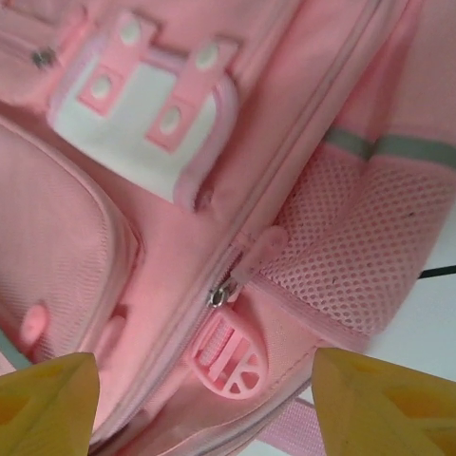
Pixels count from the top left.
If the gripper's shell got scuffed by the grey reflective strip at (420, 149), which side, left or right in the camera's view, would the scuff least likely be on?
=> left
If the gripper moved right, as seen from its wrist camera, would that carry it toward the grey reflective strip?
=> yes
